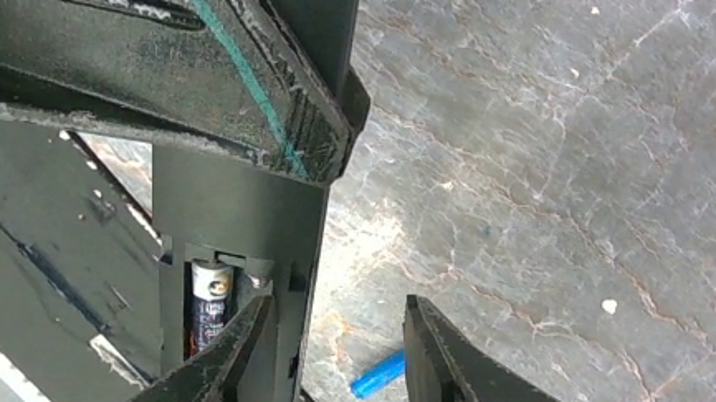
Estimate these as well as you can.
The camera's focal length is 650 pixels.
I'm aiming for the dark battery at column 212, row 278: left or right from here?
left
